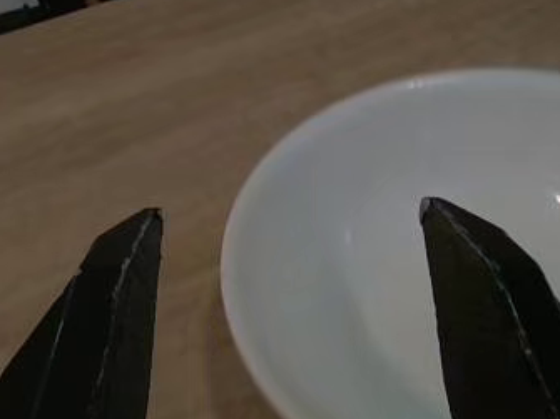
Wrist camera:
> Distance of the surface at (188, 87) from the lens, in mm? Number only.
330
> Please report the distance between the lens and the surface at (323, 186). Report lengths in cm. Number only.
21.7
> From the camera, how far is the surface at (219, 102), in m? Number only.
0.318
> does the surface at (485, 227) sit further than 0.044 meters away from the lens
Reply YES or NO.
YES
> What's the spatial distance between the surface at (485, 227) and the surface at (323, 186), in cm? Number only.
11.9
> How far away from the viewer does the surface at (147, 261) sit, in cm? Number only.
10.0
